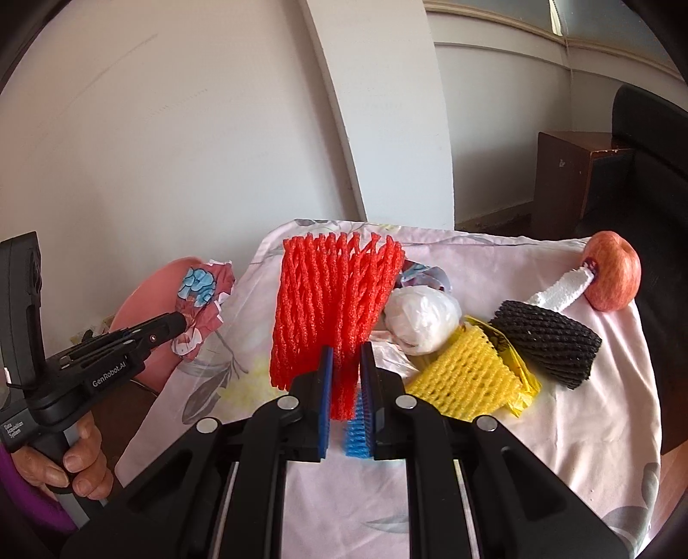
Input: closer one? the surface at [207, 88] / the surface at [529, 200]
Output: Should be the surface at [207, 88].
Input: For this image, is the camera closer to the surface at [290, 209] or not, when compared with the surface at [551, 347]?
Output: no
Input: When you look at this photo, can you tell me which of the two, the surface at [212, 256] or the surface at [391, 174], is positioned farther away from the camera that took it?
Output: I think the surface at [212, 256].
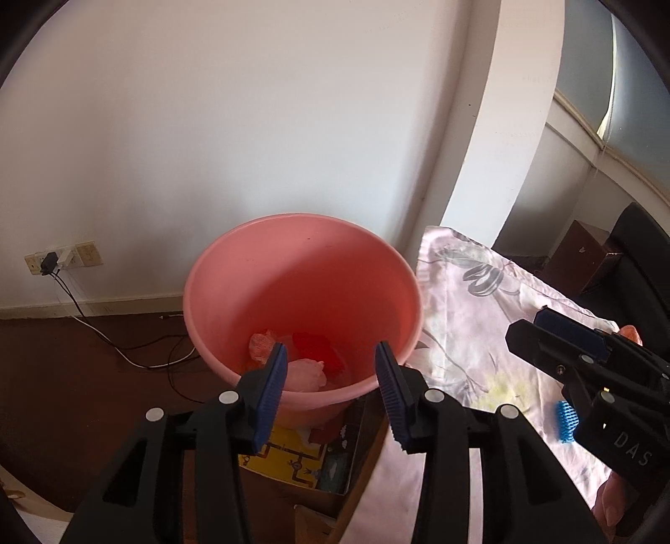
Input: closer one? the surface at [163, 252] / the surface at [272, 125]
Output: Should be the surface at [272, 125].
Input: For this image, is the camera closer to the surface at [498, 133] or not, when compared with the surface at [327, 65]?
Output: no
Input: When you look at this photo, can you tell me which of the two, the surface at [119, 316] or the surface at [512, 224], is positioned farther away from the camera that took it?
Output: I think the surface at [512, 224].
